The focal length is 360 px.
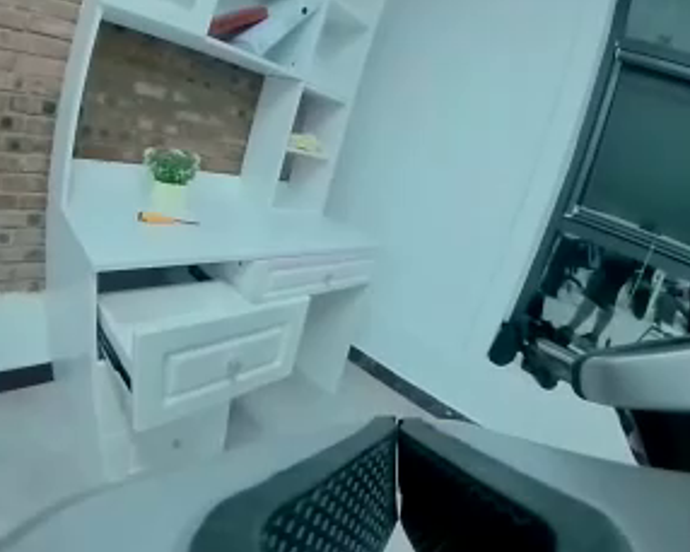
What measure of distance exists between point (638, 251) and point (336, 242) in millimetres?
1231

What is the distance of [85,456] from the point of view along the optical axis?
0.94 metres

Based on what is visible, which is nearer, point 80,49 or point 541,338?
point 80,49

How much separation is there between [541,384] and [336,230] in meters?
1.05

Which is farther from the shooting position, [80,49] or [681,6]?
[681,6]

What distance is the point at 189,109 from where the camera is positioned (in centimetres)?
123.9

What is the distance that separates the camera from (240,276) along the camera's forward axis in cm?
97.4

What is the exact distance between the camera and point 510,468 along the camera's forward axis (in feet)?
0.23

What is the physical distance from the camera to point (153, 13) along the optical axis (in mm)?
738

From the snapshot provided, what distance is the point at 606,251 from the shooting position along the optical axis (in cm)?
135.0

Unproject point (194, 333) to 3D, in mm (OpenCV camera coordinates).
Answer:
(-262, 103, 622)

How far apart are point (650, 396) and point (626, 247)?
152.0 centimetres

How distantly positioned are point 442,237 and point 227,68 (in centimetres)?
112.0

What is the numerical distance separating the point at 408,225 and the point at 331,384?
0.80 m

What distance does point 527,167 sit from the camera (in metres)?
1.28

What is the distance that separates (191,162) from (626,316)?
184.4 cm

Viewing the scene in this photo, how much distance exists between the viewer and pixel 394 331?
174.0 cm

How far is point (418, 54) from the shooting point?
147.4cm

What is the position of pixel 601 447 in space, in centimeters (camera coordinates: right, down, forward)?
(101.8, 72.9, 121.6)

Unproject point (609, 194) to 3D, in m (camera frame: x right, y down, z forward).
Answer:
(1.156, -0.345, 1.330)

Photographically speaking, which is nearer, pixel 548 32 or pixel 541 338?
pixel 548 32
